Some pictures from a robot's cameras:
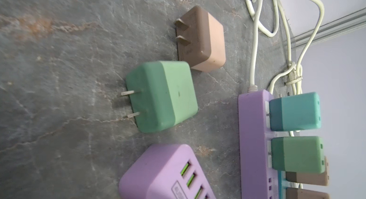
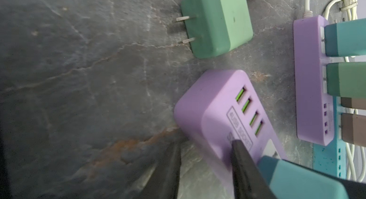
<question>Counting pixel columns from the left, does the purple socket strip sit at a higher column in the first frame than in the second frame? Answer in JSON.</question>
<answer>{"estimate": "no"}</answer>
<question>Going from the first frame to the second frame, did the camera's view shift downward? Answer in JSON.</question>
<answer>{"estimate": "yes"}</answer>
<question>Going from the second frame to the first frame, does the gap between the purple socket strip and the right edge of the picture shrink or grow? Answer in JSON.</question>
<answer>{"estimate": "grow"}</answer>
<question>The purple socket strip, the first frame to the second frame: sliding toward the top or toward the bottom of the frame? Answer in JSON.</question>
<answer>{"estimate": "toward the top"}</answer>
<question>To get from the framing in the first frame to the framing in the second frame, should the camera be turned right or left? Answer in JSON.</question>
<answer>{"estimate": "left"}</answer>
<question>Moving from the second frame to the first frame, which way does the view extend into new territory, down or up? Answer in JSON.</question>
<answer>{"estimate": "up"}</answer>
